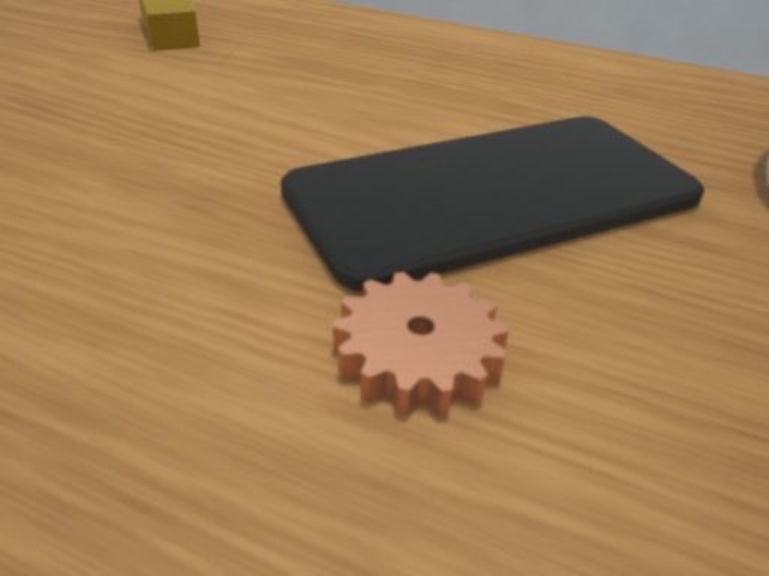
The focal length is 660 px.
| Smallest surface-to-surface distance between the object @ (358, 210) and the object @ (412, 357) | 4 mm |
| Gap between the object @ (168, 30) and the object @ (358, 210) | 169 mm |
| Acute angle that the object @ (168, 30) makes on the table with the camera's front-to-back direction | 23 degrees |
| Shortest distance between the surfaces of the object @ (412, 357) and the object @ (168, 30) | 249 mm |
